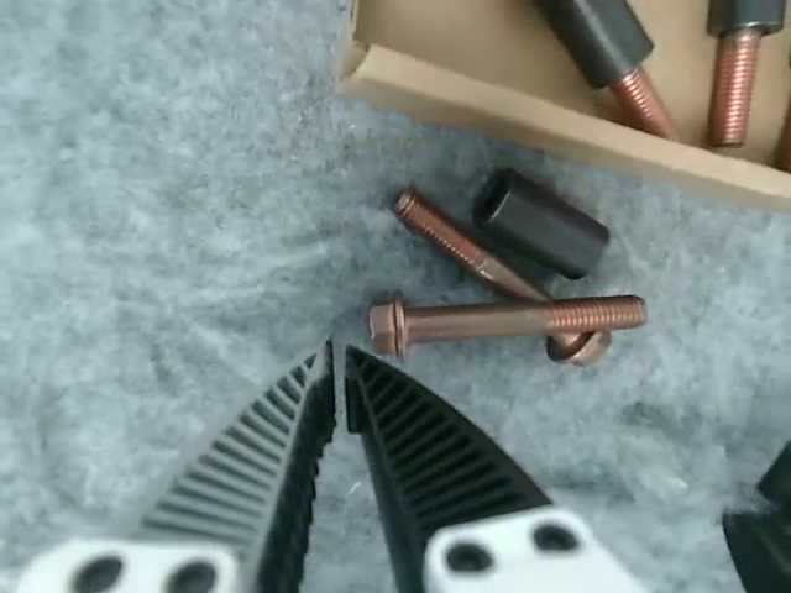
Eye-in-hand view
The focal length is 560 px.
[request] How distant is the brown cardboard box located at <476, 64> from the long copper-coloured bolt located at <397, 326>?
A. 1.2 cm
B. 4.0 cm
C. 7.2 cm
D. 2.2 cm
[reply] C
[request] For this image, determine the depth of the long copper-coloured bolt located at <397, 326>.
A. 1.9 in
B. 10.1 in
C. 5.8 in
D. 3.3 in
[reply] C
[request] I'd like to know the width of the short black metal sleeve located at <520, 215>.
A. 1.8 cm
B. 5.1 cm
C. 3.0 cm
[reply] A
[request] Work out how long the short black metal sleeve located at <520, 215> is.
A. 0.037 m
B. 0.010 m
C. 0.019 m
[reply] A
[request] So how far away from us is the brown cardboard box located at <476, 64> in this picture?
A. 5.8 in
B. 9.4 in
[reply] A
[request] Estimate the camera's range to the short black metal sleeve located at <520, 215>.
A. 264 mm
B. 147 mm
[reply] B
